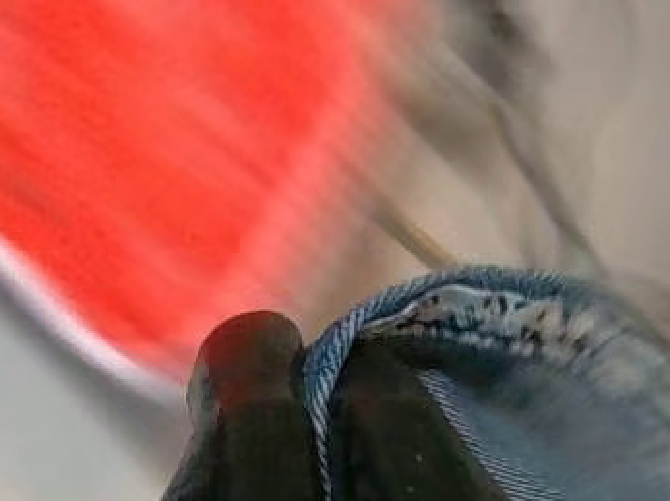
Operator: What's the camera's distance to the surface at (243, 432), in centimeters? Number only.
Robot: 6.8
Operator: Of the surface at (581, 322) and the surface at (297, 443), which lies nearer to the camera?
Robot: surface at (297, 443)
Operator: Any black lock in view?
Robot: Nope
